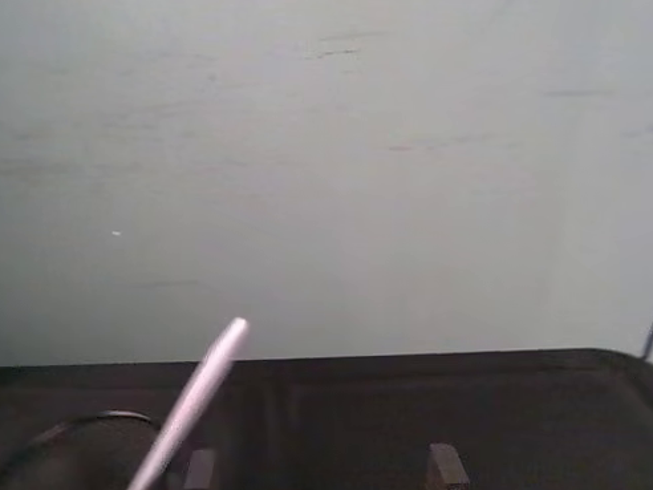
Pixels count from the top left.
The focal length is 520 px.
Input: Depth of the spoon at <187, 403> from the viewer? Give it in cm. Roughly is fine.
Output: About 24 cm
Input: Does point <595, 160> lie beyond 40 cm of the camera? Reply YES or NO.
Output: YES
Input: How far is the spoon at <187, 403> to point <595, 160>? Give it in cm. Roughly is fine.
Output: About 69 cm
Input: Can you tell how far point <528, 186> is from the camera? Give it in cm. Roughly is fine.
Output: About 76 cm
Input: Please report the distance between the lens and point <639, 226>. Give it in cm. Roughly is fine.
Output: About 78 cm
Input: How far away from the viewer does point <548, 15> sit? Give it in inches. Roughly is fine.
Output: About 27 in
